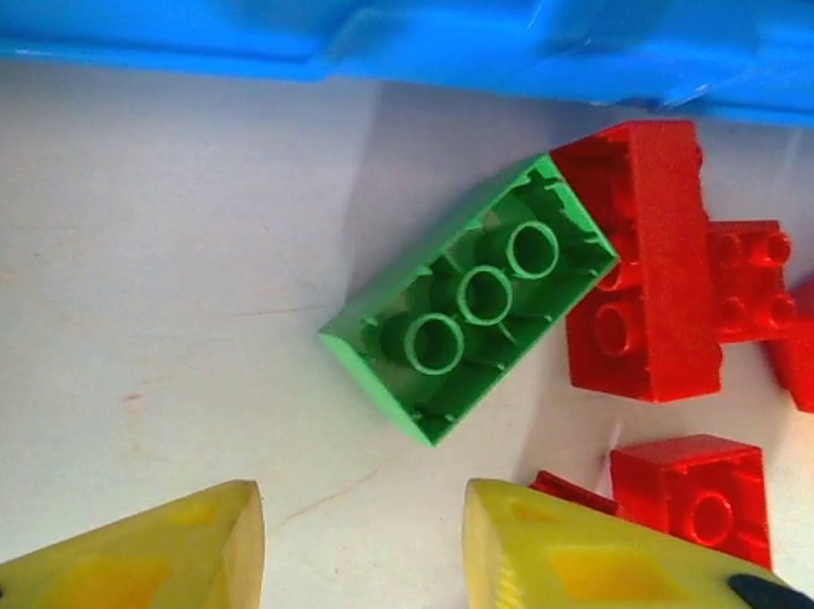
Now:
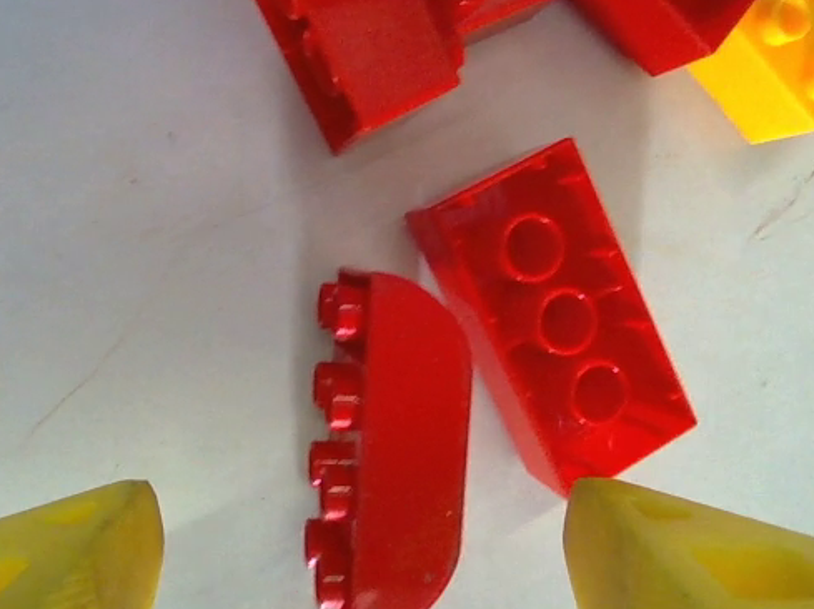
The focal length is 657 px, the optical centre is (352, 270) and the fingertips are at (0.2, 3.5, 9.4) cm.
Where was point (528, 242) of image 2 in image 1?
[707, 512]
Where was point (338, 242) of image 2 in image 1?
[552, 449]
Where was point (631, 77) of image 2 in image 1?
[782, 406]
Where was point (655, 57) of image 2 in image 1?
[811, 401]
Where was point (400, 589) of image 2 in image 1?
out of view
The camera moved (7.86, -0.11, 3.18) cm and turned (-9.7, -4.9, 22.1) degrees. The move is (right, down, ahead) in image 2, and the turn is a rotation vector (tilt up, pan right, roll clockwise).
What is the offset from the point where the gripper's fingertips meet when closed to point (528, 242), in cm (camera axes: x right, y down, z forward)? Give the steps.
Match in image 1: (707, 512)
Lens distortion: small
Without the rotation = (707, 512) rotated by (9.7, 4.9, -22.1) degrees = (817, 241)
Shift in x = 817 - 528 = 289 px
Pixels from centre = 817 - 352 = 465 px
Depth = (focal length × move right - pixels from centre × move ahead) / shift = (657 × 7.86 - 465 × 3.18) / 289 = (5164.02 - 1478.7) / 289 = 3685.32 / 289 = 12.8 cm
Right of the camera = (x - centre x) × depth / focal length = (528 - 352) × 12.8 / 657 = 3.4 cm
Down from the camera = (y - centre y) × depth / focal length = (242 - 270) × 12.8 / 657 = -0.5 cm
From the fingertips = (right, down, depth) - fingertips = (3.4, -0.5, 12.8) - (0.2, 3.5, 9.4) = (3.2, -4.0, 3.4) cm
Between the fingers? no
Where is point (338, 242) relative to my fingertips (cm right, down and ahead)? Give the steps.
Match in image 1: (552, 449)
Lens distortion: small
Without the rotation = (552, 449) rotated by (9.7, 4.9, -22.1) degrees = (642, 241)
Shift in x = 642 - 338 = 304 px
Pixels from centre = 642 - 352 = 290 px
Depth = (focal length × move right - pixels from centre × move ahead) / shift = (657 × 7.86 - 290 × 3.18) / 304 = (5164.02 - 922.2) / 304 = 4241.82 / 304 = 14.0 cm
Right of the camera = (x - centre x) × depth / focal length = (338 - 352) × 14.0 / 657 = -0.3 cm
Down from the camera = (y - centre y) × depth / focal length = (242 - 270) × 14.0 / 657 = -0.6 cm
From the fingertips = (right, down, depth) - fingertips = (-0.3, -0.6, 14.0) - (0.2, 3.5, 9.4) = (-0.5, -4.1, 4.6) cm
Between the fingers? no
